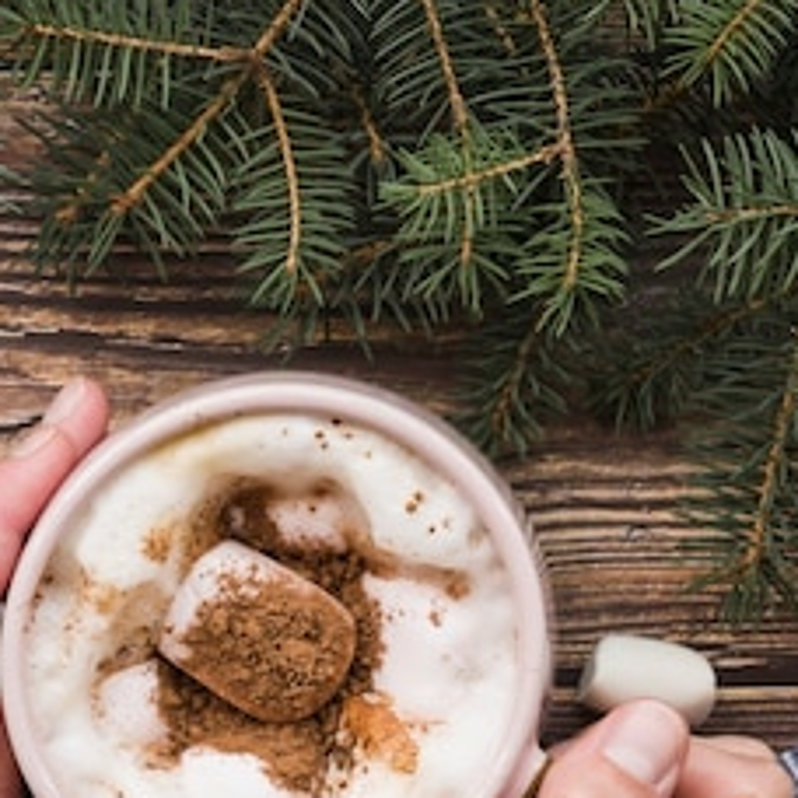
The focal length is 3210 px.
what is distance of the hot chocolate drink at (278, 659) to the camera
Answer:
I'd estimate 54.7 centimeters.
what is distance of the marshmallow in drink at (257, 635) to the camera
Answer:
I'd estimate 54.7 centimeters.
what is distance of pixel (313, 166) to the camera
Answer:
I'd estimate 57.6 centimeters.
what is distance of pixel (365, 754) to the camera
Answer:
I'd estimate 56.1 centimeters.
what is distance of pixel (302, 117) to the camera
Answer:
I'd estimate 57.7 centimeters.
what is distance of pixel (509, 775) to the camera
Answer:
I'd estimate 55.0 centimeters.
